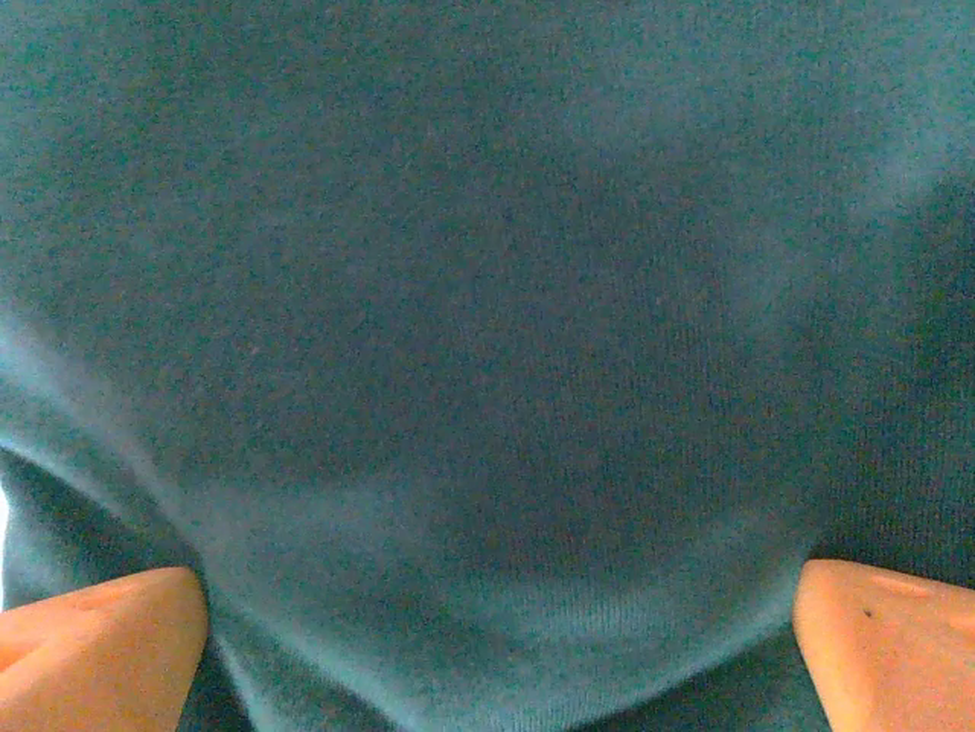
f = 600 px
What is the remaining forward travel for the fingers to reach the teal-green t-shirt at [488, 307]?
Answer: 0.017 m
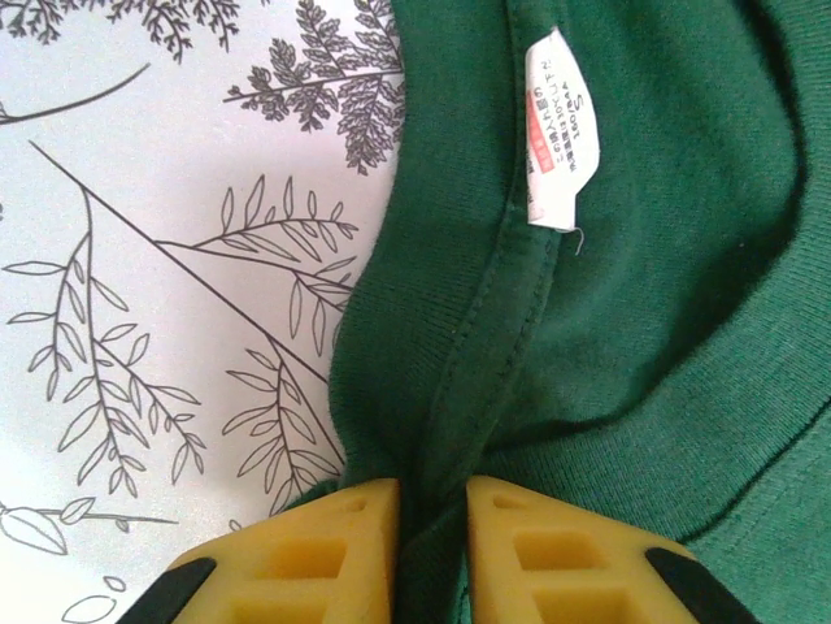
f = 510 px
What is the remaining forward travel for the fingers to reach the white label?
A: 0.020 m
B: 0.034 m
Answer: A
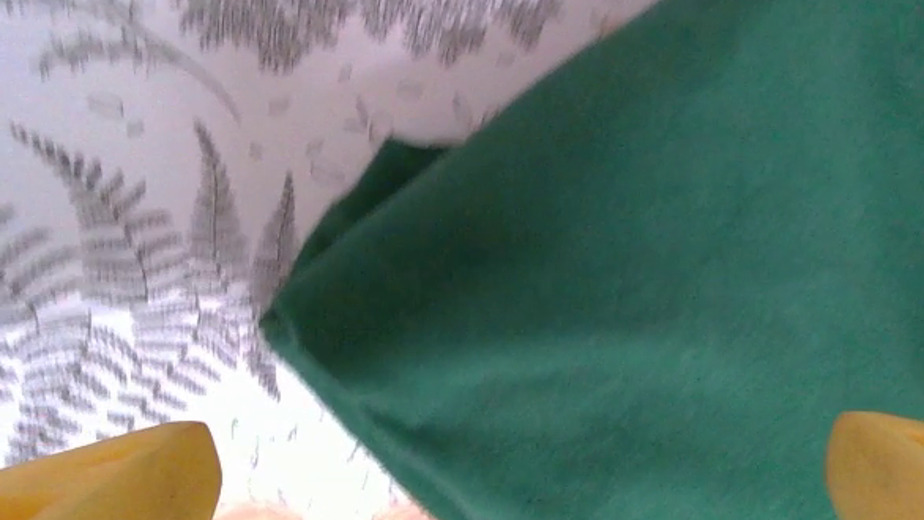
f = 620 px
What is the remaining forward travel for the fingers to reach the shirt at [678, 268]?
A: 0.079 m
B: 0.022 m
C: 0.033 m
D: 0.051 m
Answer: A
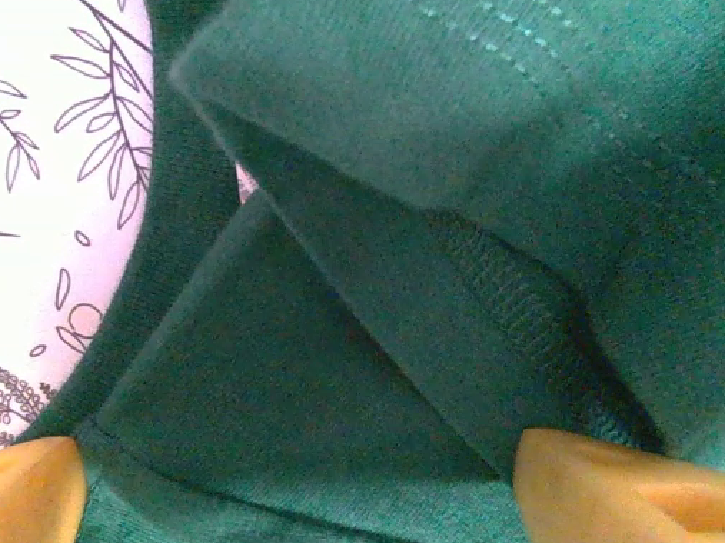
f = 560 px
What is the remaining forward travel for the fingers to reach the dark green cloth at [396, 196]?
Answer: 0.009 m
